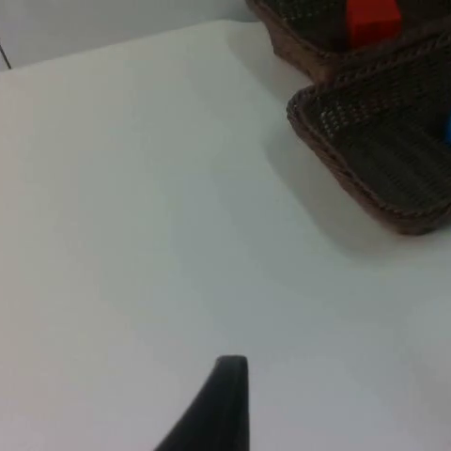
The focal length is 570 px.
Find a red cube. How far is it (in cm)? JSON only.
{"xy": [374, 21], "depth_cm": 59.7}
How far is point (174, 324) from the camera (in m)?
0.463
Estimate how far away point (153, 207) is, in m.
0.549
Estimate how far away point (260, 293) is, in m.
0.476
